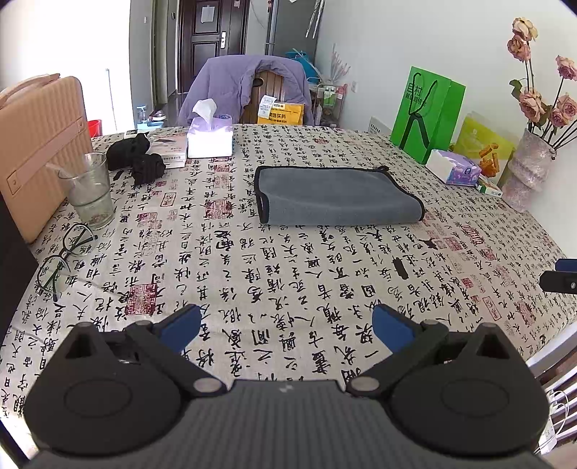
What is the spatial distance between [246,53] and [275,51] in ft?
5.648

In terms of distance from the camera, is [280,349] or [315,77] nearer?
[280,349]

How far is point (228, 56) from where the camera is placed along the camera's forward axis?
958 mm

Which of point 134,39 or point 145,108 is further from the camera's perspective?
point 145,108

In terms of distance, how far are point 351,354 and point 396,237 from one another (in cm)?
23.1

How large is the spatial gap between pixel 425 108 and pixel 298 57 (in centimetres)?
217.5

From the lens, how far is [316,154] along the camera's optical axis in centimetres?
63.0

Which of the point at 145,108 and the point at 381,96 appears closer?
the point at 381,96

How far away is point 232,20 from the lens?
337.4 cm

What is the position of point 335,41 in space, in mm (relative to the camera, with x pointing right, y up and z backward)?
(473, 1896, -2040)

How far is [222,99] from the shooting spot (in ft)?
3.306

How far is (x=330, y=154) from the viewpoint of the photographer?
0.644 metres

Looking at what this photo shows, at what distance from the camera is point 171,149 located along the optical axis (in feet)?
1.774

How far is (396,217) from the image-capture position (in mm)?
444

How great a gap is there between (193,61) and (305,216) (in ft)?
15.681

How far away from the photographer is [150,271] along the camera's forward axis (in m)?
0.321

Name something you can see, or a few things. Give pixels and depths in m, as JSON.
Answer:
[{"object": "yellow bag", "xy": [280, 114], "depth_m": 0.917}, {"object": "grey towel", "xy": [335, 197], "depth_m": 0.462}, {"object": "worktop", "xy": [289, 281], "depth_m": 0.337}]

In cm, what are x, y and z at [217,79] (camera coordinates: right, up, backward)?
(-28.9, 67.7, -97.2)
